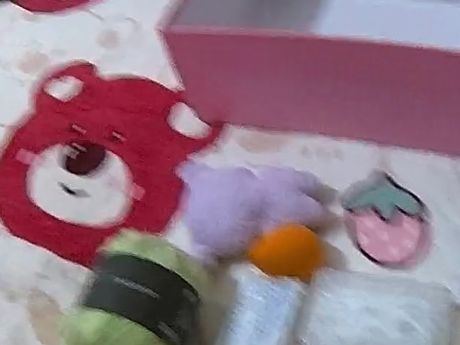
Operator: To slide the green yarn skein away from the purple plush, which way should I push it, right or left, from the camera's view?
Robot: left
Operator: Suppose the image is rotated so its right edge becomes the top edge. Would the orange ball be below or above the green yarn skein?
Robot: above
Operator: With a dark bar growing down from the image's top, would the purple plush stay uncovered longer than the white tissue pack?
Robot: no
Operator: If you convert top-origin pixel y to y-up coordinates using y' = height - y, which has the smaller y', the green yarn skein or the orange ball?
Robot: the green yarn skein
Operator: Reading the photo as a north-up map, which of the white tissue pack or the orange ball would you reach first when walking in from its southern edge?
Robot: the white tissue pack
